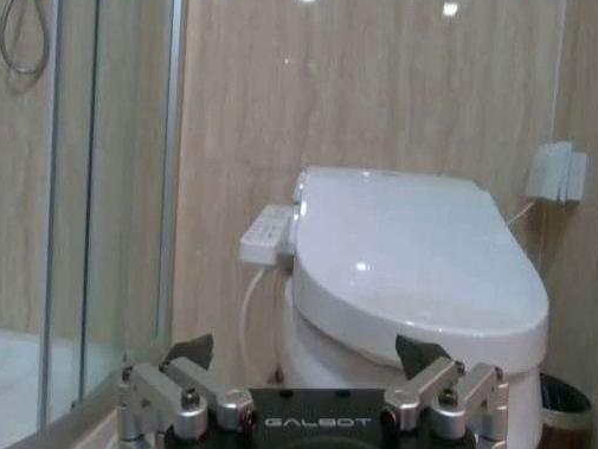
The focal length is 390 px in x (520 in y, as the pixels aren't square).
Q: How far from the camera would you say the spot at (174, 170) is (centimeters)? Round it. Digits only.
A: 107
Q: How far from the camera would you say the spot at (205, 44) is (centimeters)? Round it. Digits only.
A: 107
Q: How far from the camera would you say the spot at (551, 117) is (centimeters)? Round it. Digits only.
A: 103
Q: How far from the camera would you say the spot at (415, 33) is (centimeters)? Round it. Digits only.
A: 105
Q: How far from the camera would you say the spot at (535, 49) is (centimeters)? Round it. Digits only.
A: 103
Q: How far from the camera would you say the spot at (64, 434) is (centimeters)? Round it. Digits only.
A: 72
